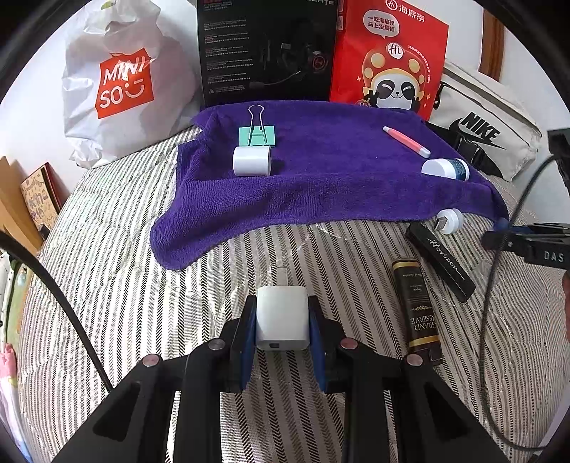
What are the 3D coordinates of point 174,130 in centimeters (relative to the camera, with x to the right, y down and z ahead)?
(-16.5, -18.0, 27.2)

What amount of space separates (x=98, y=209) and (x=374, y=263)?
28.6 cm

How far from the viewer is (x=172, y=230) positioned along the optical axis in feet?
0.434

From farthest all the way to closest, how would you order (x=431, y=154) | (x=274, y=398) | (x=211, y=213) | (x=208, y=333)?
(x=431, y=154) > (x=211, y=213) > (x=208, y=333) > (x=274, y=398)

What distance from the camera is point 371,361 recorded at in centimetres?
6.6

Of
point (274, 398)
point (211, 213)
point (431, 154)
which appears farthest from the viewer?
point (431, 154)

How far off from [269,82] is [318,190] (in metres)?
0.253

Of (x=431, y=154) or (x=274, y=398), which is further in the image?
(x=431, y=154)

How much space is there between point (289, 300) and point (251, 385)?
5.1 cm

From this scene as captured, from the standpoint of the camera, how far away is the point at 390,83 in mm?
263

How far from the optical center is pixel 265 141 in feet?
0.747

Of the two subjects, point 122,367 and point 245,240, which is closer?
point 122,367

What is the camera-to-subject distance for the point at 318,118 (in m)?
0.278

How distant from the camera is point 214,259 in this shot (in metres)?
0.147

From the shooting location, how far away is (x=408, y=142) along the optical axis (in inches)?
10.19

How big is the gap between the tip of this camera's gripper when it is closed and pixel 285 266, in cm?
2.6

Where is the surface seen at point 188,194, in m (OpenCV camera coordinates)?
(-0.062, -0.035, 0.133)

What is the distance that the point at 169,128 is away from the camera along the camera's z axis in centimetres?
26.1

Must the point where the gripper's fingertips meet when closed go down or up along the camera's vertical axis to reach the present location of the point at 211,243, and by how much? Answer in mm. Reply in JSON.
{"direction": "up", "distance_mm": 38}

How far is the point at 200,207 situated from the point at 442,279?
0.187 metres

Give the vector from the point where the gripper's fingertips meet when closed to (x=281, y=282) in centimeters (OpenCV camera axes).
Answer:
(0.0, -1.2, 0.7)

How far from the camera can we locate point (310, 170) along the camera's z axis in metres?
0.204

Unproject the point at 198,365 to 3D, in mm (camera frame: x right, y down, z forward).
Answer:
(-28, 41, 64)

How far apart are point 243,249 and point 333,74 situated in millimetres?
326

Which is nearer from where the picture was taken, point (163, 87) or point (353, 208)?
point (353, 208)

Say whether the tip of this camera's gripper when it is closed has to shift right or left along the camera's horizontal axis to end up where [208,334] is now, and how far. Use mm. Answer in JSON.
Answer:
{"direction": "left", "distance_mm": 42}
